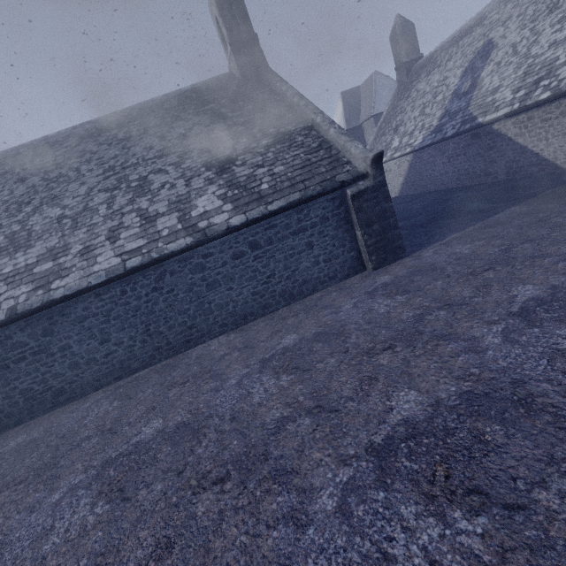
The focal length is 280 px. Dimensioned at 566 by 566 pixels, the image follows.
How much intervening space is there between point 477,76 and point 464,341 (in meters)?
18.0

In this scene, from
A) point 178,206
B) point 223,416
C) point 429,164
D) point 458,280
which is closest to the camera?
point 223,416

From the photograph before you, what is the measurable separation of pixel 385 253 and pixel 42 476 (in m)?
9.64

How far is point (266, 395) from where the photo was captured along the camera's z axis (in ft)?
16.7

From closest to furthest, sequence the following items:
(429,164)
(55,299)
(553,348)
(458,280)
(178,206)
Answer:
(553,348) → (458,280) → (55,299) → (178,206) → (429,164)

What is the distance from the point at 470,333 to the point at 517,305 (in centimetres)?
106

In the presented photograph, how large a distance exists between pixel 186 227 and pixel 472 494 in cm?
800

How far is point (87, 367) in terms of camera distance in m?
8.11

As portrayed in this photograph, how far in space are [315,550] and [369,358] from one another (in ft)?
9.43

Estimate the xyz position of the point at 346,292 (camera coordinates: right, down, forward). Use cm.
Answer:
(182, 27, 816)

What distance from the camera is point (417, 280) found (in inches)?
280

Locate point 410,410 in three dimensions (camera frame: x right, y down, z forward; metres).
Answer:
(1.66, 1.66, 3.67)

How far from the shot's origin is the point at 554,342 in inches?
150

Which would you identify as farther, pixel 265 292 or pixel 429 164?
pixel 429 164

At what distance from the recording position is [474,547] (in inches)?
89.3

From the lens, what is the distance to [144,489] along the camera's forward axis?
4.12m

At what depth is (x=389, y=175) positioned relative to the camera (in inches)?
878

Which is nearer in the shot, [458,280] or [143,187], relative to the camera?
[458,280]

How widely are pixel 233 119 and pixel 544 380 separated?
11.6 m

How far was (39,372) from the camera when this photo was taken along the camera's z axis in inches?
310

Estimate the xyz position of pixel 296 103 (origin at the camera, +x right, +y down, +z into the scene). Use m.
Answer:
(0.51, -6.68, 10.56)

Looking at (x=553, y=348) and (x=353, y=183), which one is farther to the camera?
(x=353, y=183)

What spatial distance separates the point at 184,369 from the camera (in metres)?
7.43
